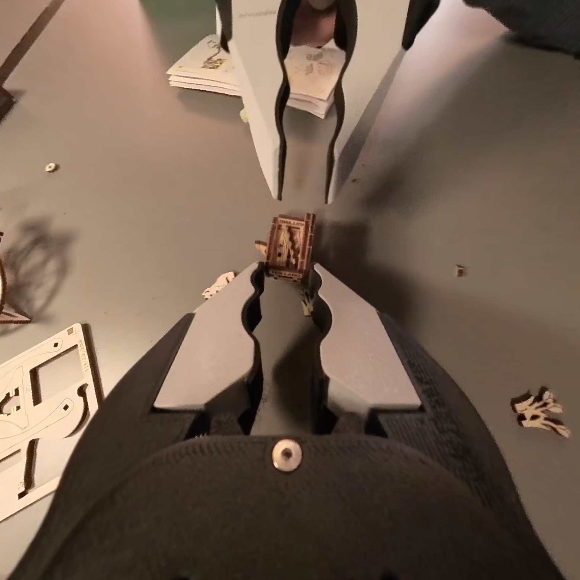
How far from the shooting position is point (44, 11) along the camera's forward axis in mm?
343

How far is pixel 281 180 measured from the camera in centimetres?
12.4

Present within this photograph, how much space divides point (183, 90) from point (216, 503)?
1.061 feet

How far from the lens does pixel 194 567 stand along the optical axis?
37mm

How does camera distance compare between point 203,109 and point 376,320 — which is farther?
point 203,109

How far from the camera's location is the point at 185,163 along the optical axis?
0.21 meters

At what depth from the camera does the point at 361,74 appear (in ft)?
0.33

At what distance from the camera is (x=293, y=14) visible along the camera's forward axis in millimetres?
107

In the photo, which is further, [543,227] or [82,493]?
[543,227]

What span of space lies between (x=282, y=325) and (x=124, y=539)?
0.380 feet

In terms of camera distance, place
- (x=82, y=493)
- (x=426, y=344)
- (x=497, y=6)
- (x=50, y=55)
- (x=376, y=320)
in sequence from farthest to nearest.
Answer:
(x=50, y=55) → (x=497, y=6) → (x=426, y=344) → (x=376, y=320) → (x=82, y=493)

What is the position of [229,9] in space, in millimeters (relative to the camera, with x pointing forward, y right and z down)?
(95, -24, -110)

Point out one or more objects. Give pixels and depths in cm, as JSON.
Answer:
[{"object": "small brown wooden box model", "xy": [290, 248], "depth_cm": 14.8}, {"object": "grey table", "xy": [125, 219], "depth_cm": 19.8}]

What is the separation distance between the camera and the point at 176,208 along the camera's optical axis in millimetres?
194

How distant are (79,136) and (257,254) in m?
0.24

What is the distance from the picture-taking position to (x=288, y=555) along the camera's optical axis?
38 mm

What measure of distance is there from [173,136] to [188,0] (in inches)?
9.10

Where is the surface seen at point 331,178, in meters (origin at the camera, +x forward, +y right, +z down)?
(0.119, 0.020, -0.055)
